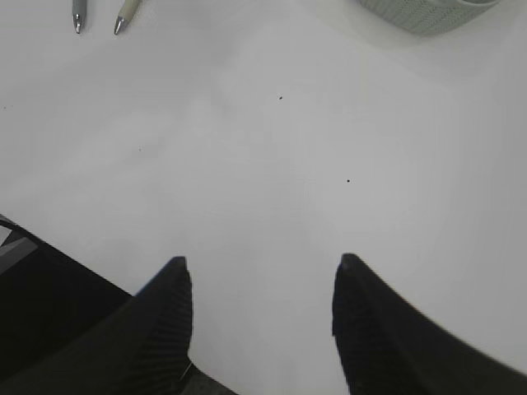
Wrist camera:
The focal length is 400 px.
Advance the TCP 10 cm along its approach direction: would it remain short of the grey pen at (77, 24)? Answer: yes
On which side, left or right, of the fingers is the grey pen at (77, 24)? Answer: left
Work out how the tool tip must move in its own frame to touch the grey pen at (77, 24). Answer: 16.9 cm left / 4.9 cm up / 32.3 cm forward
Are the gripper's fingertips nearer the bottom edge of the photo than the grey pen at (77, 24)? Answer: yes
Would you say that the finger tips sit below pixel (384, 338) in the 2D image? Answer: no
